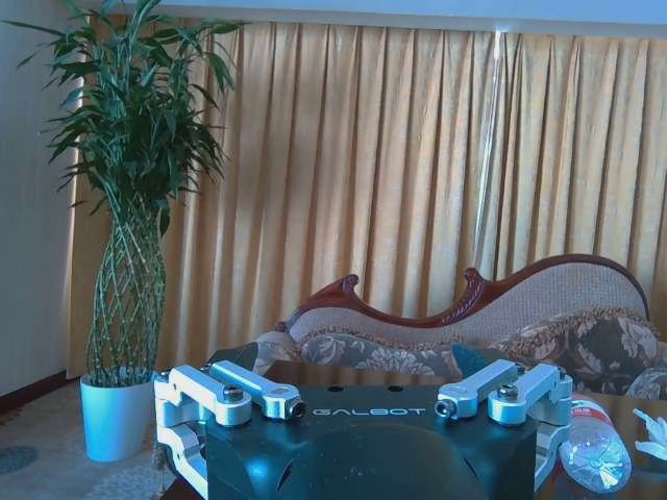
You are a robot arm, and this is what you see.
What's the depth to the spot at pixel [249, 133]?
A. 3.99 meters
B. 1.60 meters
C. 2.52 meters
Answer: C. 2.52 meters
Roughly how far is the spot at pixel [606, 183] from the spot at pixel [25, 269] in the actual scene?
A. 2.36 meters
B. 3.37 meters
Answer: B. 3.37 meters
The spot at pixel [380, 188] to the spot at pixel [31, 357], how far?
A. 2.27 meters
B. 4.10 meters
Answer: A. 2.27 meters
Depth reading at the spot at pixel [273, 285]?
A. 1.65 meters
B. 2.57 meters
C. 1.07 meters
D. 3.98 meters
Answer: B. 2.57 meters
